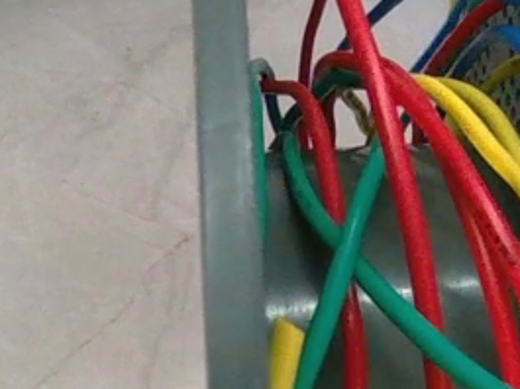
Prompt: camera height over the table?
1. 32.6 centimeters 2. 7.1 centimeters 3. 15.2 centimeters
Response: 1.

